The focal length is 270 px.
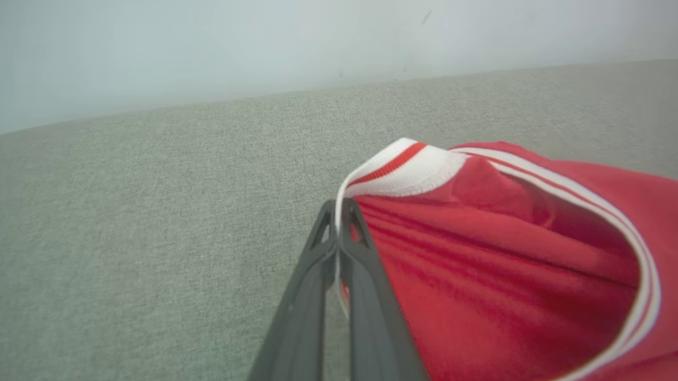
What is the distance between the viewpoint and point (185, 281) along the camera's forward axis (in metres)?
0.131

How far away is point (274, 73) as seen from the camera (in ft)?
1.275

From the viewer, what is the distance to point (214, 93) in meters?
0.388

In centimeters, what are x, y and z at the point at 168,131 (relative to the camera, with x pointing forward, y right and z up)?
(20.8, -13.5, 4.7)

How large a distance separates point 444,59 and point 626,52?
1.298 feet

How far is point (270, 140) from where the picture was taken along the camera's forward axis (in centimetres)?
20.1

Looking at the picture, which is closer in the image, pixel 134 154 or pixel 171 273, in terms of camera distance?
pixel 171 273

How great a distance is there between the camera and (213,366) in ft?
0.361

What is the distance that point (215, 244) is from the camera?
0.472 feet

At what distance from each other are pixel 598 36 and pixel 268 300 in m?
0.680

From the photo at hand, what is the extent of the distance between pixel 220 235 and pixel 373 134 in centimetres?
13.4

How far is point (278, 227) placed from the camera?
0.152m

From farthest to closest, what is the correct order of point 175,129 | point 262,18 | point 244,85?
point 244,85, point 262,18, point 175,129

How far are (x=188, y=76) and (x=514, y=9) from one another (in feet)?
1.589

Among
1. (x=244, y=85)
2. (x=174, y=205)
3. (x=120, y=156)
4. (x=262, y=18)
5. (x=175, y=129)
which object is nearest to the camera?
(x=174, y=205)

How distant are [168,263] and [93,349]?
0.048 metres

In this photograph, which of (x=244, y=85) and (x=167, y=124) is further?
(x=244, y=85)

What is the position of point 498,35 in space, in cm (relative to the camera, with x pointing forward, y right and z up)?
(42.1, 25.2, 24.7)

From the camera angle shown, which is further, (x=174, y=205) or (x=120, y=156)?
(x=120, y=156)

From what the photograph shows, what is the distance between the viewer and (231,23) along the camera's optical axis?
33.0cm

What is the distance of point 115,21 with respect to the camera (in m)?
0.295

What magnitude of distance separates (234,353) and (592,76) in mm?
456

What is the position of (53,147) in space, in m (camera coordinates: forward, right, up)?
(0.196, -0.224, 0.035)
